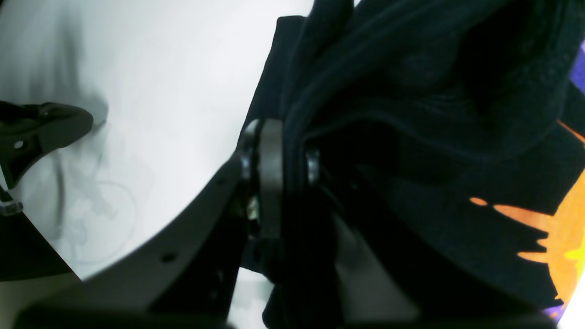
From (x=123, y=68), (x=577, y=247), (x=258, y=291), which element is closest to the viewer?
(x=577, y=247)

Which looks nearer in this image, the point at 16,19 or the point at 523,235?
the point at 523,235

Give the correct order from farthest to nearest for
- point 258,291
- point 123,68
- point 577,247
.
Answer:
point 123,68 > point 258,291 > point 577,247

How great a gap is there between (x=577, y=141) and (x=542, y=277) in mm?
78

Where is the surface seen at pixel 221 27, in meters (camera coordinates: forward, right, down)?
(0.248, -0.067, -0.128)

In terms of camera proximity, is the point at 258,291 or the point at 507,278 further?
the point at 258,291

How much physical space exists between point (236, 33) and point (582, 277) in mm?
292

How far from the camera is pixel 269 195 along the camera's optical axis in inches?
3.63

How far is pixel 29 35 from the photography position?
0.379 metres

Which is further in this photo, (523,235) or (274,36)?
(274,36)

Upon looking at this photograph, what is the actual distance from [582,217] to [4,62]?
2.278 ft

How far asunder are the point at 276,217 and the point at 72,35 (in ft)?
1.353

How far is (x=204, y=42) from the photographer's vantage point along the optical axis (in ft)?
0.833

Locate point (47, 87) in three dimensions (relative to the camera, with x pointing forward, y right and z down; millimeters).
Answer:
(351, -332, -104)

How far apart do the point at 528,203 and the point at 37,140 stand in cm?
40.2

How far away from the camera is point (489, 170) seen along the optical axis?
0.156 m

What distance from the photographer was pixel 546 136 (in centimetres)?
14.6

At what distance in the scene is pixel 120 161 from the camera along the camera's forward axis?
28.5cm

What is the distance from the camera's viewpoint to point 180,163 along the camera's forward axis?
25.3 centimetres

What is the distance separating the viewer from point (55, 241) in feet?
1.038

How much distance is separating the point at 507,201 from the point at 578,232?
0.131ft

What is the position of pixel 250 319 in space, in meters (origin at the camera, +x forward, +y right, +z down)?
(0.215, -0.034, 0.125)

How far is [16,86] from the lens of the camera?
385 millimetres
